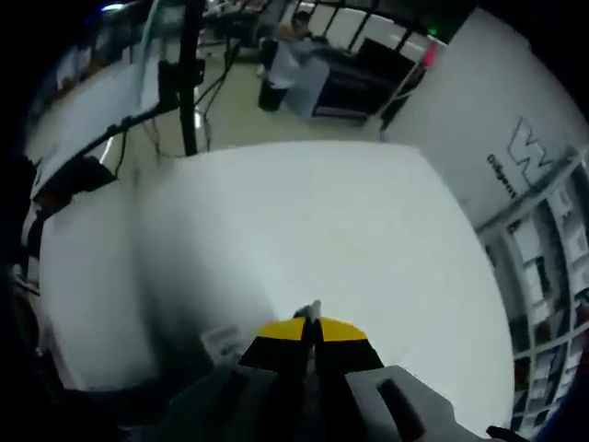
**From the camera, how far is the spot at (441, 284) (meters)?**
0.337 m

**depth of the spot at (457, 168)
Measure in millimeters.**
1653 mm

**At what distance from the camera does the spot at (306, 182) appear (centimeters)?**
33.9 cm

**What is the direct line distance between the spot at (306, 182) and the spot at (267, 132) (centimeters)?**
154.4 cm

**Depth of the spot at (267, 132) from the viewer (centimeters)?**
161.0 cm

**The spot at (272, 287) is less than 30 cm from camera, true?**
yes

